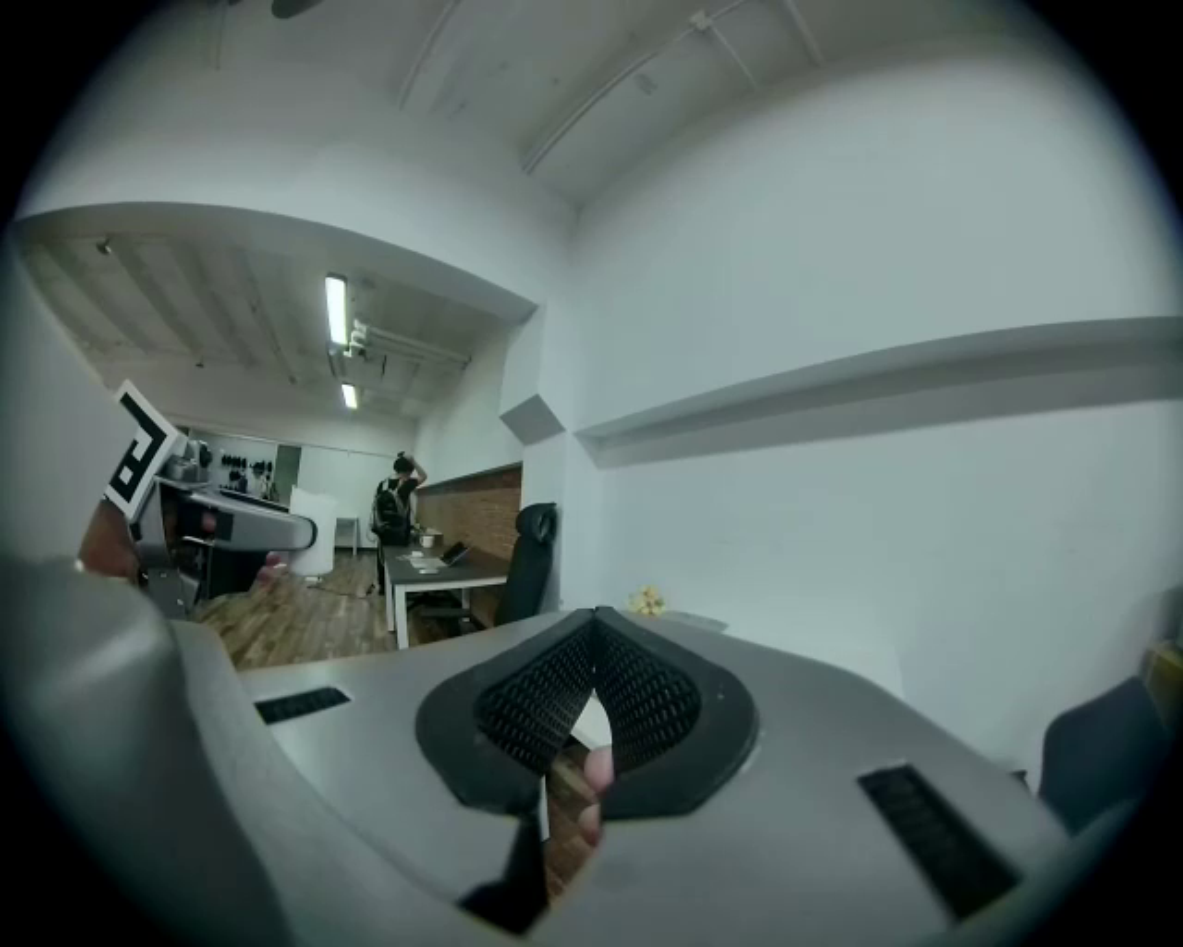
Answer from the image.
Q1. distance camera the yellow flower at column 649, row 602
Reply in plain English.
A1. That's 843 millimetres.

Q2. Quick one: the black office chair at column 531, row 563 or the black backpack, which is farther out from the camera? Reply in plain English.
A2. The black backpack is more distant.

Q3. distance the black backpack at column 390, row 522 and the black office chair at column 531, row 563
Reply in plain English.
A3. It's about 2100 millimetres.

